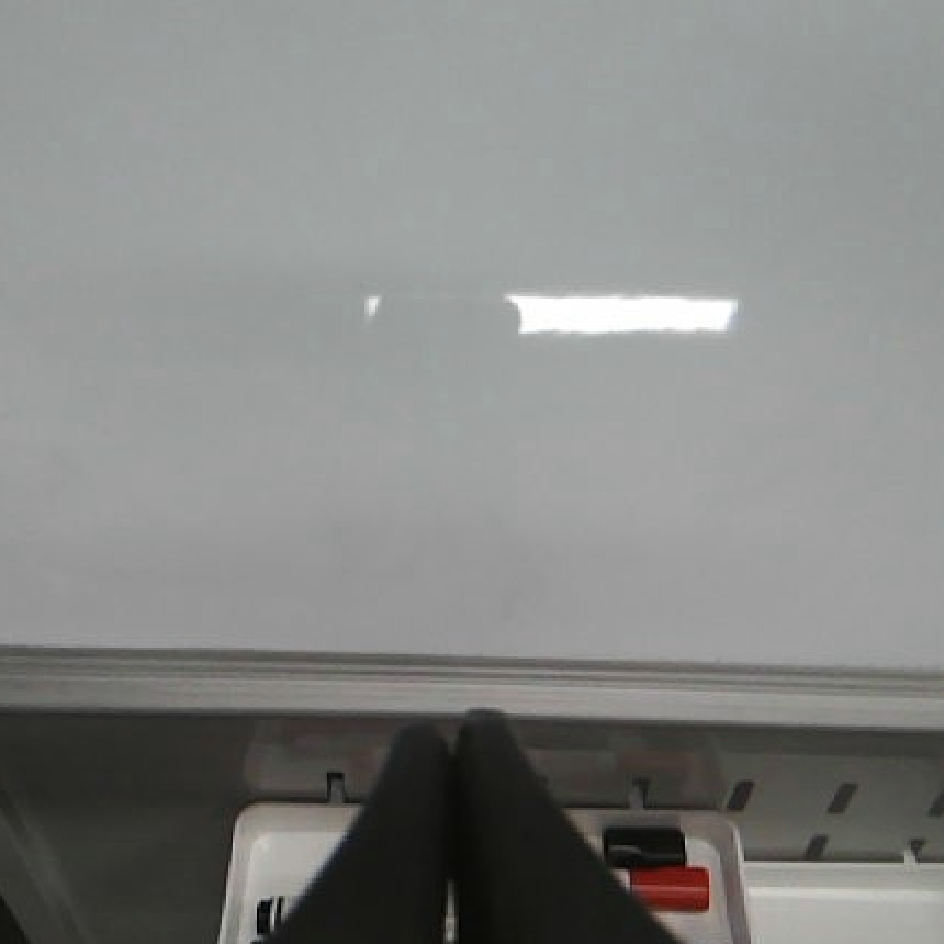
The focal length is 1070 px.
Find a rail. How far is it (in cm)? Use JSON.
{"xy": [448, 688], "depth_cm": 30.8}
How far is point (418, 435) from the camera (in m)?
0.294
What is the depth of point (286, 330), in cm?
28.7
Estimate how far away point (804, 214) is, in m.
0.276
